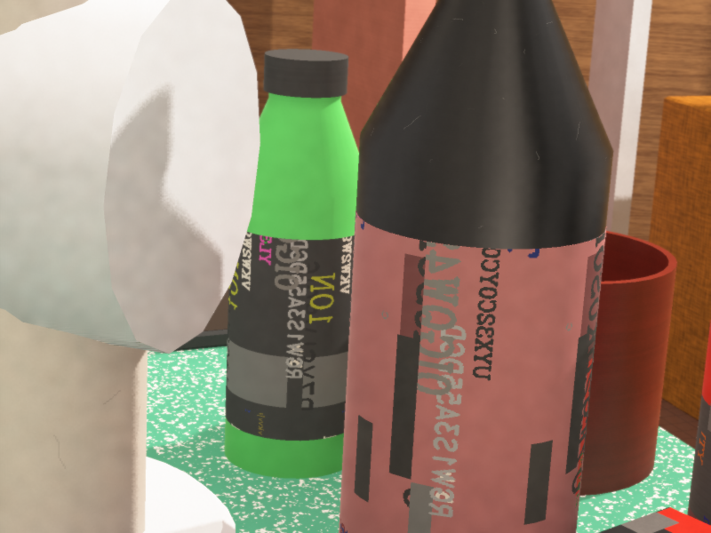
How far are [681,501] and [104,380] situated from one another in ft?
0.817

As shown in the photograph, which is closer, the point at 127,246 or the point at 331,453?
the point at 127,246

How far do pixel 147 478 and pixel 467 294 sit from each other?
0.132 meters

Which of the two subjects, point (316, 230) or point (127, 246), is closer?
point (127, 246)

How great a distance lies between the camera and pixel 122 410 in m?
0.398

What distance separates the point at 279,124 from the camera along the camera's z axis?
0.525 m

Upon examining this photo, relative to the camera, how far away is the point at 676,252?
241.0 centimetres

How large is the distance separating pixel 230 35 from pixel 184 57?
0.095 ft

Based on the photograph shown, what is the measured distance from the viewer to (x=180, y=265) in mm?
383

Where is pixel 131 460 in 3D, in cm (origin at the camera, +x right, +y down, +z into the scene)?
(-6.1, 5.3, 40.7)

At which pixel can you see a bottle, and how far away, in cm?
[294,276], 52.8 cm

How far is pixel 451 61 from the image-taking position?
38.4 cm

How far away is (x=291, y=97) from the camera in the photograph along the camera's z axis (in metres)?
0.524

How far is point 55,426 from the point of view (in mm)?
384

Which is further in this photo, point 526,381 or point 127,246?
point 526,381

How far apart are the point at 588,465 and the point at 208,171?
21.9 centimetres

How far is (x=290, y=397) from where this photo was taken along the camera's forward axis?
540 mm

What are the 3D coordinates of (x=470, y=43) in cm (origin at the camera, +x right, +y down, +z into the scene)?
(3.0, -5.7, 38.3)
